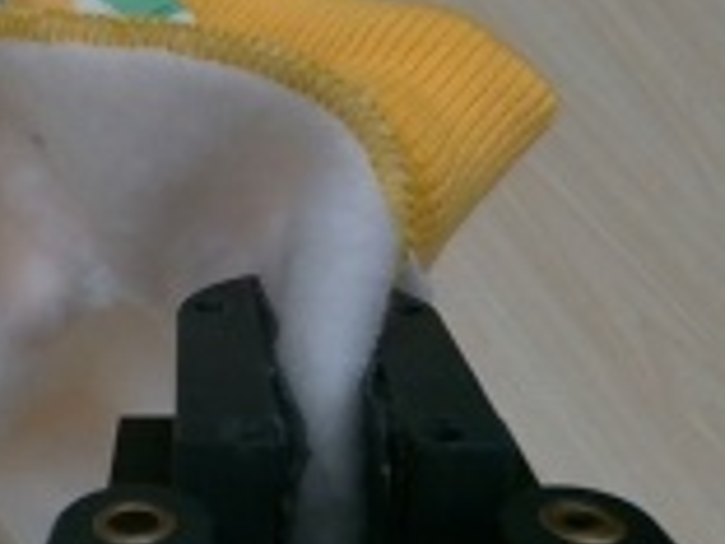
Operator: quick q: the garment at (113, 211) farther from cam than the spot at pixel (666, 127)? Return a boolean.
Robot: False
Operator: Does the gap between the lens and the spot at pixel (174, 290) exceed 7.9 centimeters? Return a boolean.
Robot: True
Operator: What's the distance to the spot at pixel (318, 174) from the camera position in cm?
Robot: 8.9 centimeters
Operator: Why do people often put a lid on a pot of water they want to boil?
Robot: The lid keeps heat in, so the water boils sooner.
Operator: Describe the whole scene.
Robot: A black two-jawed gripper has hold of white fabric that has a ribbed yellow band along its edge. A bit of green pattern shows at the top, and a light wood-grain surface lies behind. The picture is rather blurry.
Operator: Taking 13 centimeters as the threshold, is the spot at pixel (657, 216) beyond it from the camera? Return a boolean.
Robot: True
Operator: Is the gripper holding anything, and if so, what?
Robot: Yes, it has a fold of soft white fabric between its jaws.
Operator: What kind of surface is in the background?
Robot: A pale wood-grain surface
